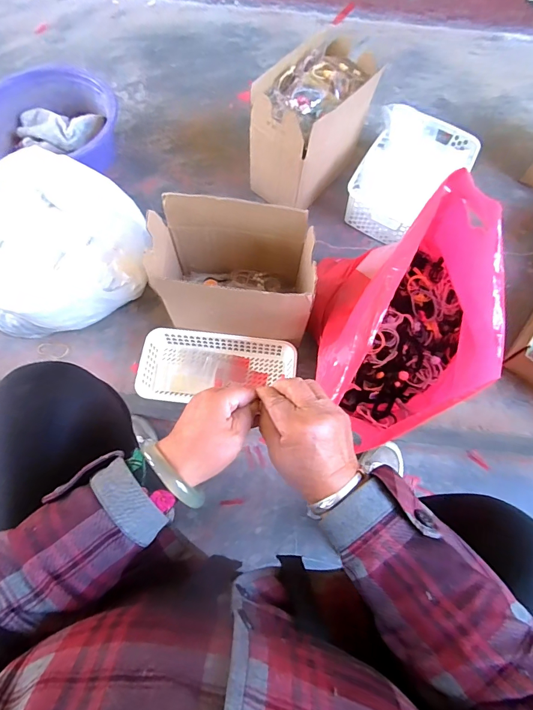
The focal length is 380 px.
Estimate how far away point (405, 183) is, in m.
0.761
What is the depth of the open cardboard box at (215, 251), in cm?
61.6
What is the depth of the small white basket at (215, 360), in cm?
67.3
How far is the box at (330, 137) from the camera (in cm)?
76.7
